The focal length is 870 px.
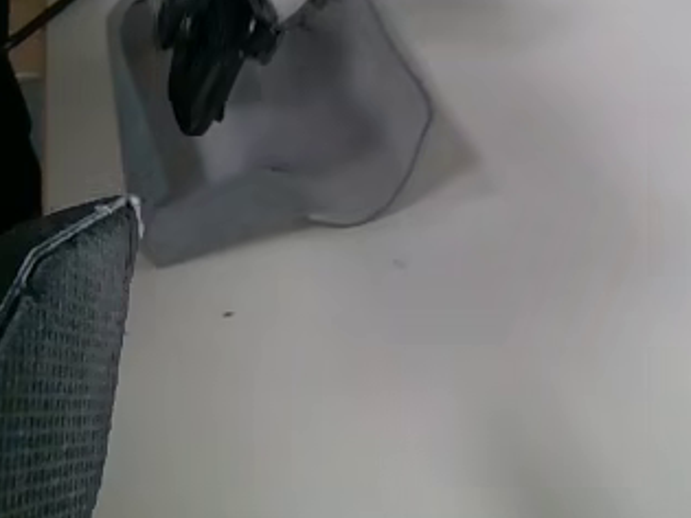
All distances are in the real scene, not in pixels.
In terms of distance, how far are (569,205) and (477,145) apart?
0.046 metres

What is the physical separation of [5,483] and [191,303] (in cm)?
22.1

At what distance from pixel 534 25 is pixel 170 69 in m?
0.170

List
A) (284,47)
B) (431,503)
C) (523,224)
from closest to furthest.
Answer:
(431,503) < (523,224) < (284,47)

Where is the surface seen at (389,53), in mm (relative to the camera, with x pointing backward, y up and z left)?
(-380, 93, -20)

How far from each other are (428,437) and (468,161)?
0.399 ft

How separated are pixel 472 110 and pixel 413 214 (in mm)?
66

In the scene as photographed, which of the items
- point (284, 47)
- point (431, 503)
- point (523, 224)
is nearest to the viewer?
point (431, 503)

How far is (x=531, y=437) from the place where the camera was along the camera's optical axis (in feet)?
0.802

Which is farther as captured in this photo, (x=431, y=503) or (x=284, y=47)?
(x=284, y=47)

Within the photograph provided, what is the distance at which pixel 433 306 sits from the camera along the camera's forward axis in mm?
280

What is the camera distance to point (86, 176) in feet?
1.095

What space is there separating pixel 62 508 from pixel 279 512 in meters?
0.164

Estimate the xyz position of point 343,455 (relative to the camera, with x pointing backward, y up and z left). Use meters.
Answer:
(-0.245, -0.053, 0.000)

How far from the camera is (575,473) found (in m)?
0.236

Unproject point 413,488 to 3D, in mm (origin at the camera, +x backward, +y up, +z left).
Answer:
(-237, -60, -19)

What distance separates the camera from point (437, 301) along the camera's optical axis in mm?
281

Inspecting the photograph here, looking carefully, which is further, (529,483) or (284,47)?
(284,47)

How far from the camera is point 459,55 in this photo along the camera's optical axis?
37.8 cm

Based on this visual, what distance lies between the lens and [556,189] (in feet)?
1.032

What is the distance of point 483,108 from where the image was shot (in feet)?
1.152

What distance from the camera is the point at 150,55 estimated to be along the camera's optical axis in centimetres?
34.6
